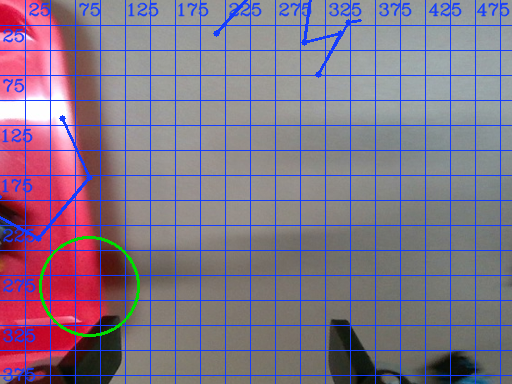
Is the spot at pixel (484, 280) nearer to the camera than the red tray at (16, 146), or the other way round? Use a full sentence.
Out of the red tray at (16, 146) and the spot at pixel (484, 280), closest to the camera is the red tray at (16, 146).
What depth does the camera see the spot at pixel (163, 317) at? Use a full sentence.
Measured from the camera, the spot at pixel (163, 317) is 28.8 centimetres away.
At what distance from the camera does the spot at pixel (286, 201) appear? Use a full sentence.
The z-distance from the camera to the spot at pixel (286, 201) is 27.8 centimetres.
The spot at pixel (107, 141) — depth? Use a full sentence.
The camera sees the spot at pixel (107, 141) at a depth of 25.7 centimetres.
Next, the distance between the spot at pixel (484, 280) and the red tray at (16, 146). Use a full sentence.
The red tray at (16, 146) lies at a distance from the spot at pixel (484, 280) of about 39.1 centimetres.
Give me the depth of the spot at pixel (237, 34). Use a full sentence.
The distance between the lens and the spot at pixel (237, 34) is 25.2 centimetres.
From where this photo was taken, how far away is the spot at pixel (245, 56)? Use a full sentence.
The range from the camera to the spot at pixel (245, 56) is 25.5 centimetres.
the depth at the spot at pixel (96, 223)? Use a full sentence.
The distance between the lens and the spot at pixel (96, 223) is 26.7 centimetres.
